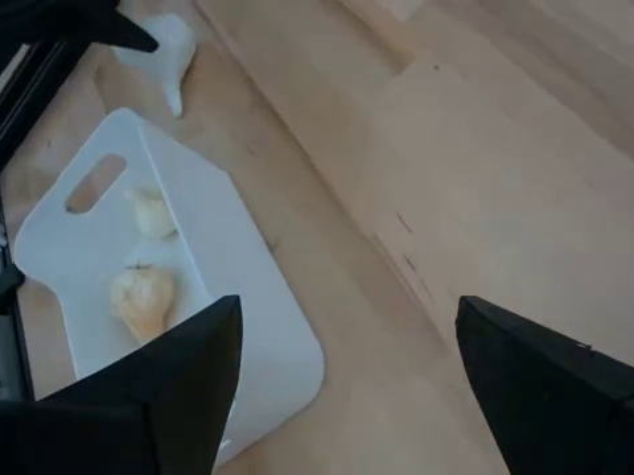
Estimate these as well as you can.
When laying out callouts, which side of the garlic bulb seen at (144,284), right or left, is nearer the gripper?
right

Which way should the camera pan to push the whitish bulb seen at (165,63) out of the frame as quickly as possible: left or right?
right

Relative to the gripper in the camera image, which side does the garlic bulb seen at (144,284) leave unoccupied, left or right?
right

